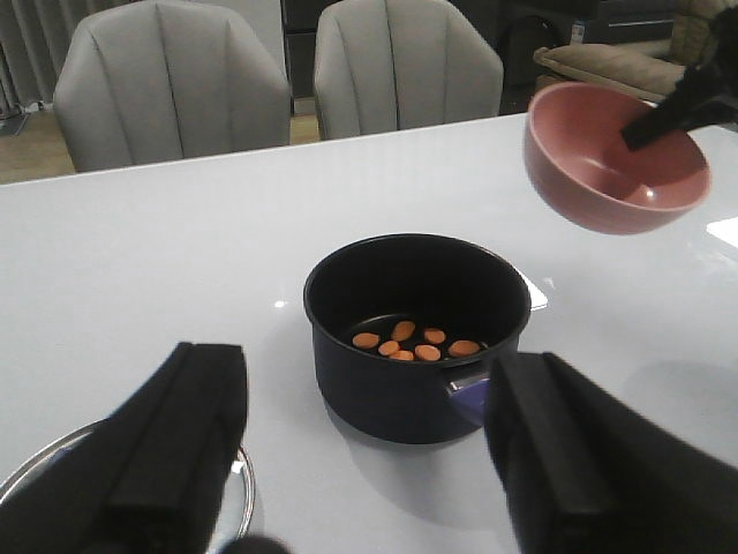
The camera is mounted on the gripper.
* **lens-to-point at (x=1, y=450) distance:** 40 centimetres
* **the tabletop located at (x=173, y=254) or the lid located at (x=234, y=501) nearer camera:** the lid
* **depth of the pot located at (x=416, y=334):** 51 centimetres
